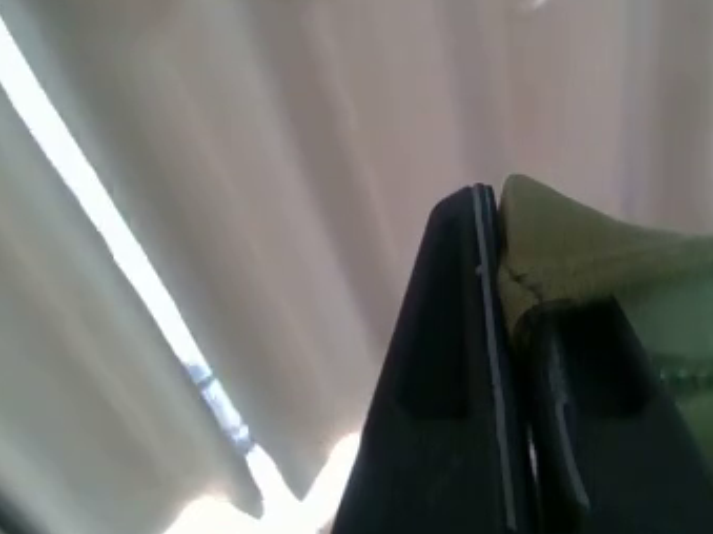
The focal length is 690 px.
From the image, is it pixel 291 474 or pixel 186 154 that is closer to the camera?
pixel 186 154

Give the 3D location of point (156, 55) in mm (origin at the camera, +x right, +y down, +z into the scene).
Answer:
(-186, -200, 659)

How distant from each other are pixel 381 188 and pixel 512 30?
23.4cm

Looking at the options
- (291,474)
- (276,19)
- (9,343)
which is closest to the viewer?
(276,19)

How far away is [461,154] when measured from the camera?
806mm

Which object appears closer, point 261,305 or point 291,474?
point 261,305

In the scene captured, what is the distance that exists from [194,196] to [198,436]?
0.398 metres

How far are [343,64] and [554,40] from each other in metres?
0.244

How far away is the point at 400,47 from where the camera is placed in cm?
70.6

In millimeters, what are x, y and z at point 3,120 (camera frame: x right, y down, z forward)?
(-323, -136, 666)

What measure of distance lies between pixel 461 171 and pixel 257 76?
0.272m

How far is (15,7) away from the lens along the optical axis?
0.608m

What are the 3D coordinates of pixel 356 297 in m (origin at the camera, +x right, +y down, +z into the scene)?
(0.003, 0.039, 0.905)

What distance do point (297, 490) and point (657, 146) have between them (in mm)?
763

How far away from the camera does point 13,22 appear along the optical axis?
0.614m

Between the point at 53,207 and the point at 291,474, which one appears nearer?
the point at 53,207

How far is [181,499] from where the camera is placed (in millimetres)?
1069

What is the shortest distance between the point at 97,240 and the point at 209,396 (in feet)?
0.931

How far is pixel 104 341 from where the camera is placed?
0.853m

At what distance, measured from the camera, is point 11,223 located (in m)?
0.731

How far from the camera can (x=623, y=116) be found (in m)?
0.823

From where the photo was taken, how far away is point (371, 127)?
0.756 metres

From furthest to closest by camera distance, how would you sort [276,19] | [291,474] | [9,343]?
[291,474] → [9,343] → [276,19]
